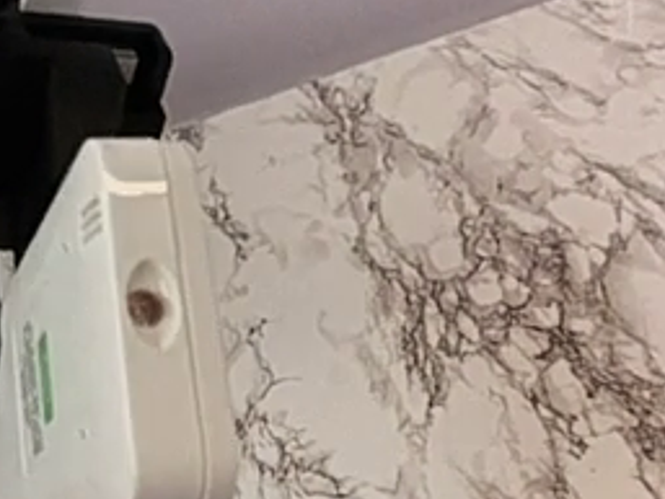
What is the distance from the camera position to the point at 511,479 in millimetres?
476

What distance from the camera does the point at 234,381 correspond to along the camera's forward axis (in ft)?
1.81

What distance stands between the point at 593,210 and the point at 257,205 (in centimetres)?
24.8

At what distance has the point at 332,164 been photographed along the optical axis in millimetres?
691

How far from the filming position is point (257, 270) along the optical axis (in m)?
0.62

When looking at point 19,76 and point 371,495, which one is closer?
point 19,76

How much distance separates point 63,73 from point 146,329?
12.4cm

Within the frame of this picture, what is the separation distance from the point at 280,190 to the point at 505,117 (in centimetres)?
19.0

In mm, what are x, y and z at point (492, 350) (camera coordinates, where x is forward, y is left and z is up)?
(541, -99, -62)

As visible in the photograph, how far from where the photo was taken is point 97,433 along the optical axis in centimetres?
11.9

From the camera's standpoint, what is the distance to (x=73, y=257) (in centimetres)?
13.0

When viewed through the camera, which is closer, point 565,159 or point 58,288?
point 58,288

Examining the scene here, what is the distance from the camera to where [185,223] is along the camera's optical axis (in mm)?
122

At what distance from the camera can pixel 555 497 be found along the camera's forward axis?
18.27 inches

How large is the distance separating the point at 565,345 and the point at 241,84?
1.403 feet

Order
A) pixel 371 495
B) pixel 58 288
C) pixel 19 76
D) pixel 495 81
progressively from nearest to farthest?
1. pixel 58 288
2. pixel 19 76
3. pixel 371 495
4. pixel 495 81

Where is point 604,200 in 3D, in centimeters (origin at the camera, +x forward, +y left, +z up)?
(61.9, -19.5, 3.2)

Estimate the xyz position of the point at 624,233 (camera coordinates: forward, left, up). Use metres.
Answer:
(0.592, -0.201, 0.008)

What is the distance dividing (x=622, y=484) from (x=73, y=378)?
40.2cm

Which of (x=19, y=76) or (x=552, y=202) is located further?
(x=552, y=202)

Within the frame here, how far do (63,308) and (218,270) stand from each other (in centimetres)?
49.3

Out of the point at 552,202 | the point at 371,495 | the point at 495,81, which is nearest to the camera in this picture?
the point at 371,495

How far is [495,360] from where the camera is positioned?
536 millimetres
